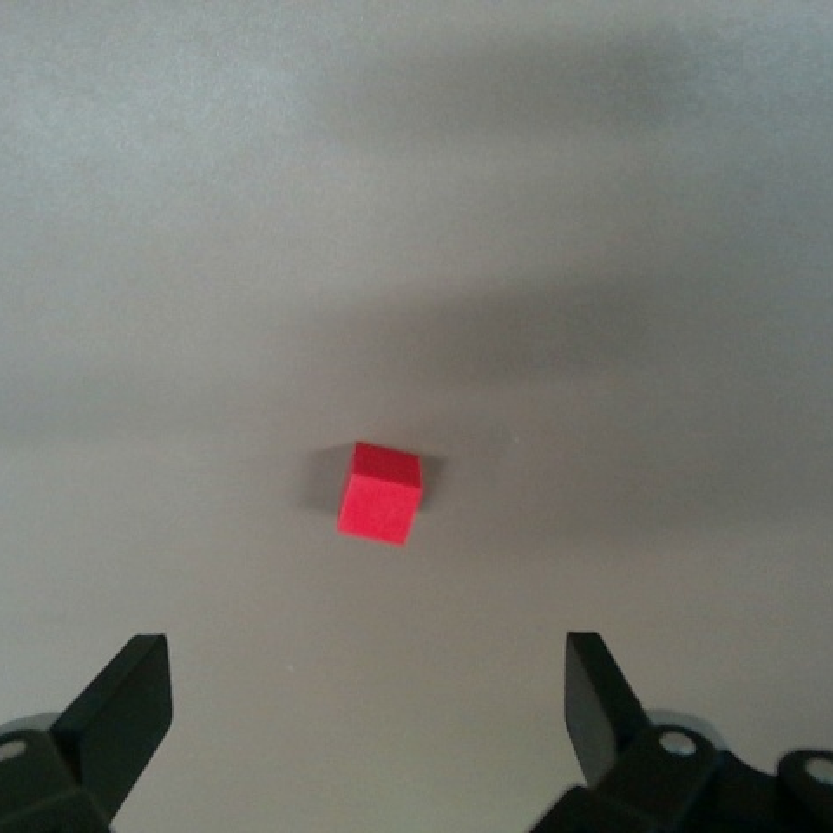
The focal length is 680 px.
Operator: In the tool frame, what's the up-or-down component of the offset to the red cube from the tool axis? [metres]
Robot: It's 0.009 meters up.
